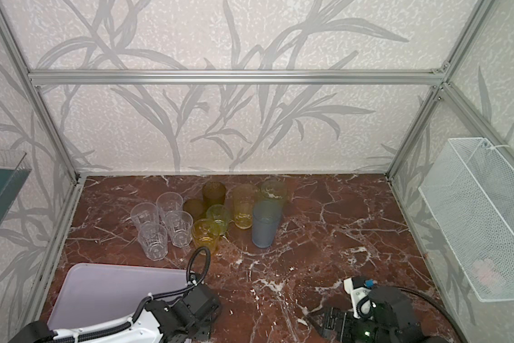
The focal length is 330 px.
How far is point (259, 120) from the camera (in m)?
1.114
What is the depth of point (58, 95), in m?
1.028
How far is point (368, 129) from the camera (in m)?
1.150
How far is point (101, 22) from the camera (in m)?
0.875
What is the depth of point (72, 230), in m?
1.087
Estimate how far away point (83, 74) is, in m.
0.964
